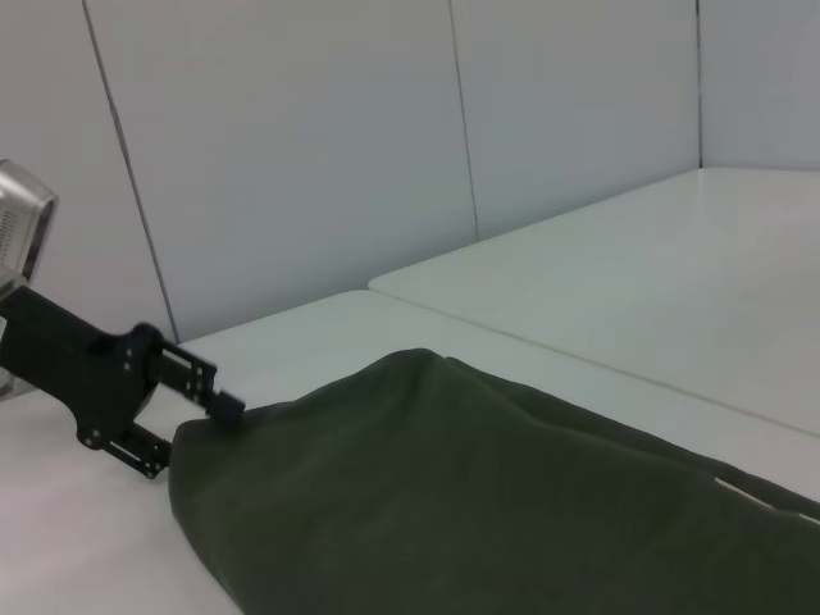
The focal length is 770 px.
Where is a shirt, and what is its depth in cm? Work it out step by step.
Pixel: (513, 500)
Opposite edges: (169, 481), (770, 481)
Size in pixels = 770 - 169 = 601 px
True size ≈ 33.6 cm
Depth = focal length · true size / size in pixels = 770 · 33.6 / 601 = 43.0 cm
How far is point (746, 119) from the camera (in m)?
1.048
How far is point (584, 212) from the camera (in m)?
1.011
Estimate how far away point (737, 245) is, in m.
0.785
